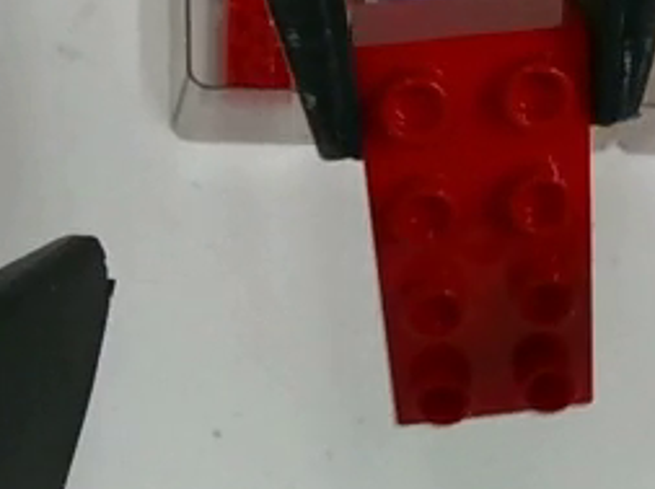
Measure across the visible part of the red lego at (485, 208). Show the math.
Actual span ≈ 3.1 cm
Edges: (372, 216), (589, 201)
Span in the image = √((589 - 372)² + (216 - 201)²) = 218 px
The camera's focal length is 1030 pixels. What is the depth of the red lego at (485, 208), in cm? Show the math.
Distance = focal length × actual span / span in the image = 1030 × 3.1 / 218 = 14.6 cm
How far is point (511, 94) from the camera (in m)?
0.138
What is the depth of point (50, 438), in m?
0.128
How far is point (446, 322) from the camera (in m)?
0.153
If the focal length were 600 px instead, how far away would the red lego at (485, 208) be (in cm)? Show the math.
Distance = focal length × actual span / span in the image = 600 × 3.1 / 218 = 8.5 cm
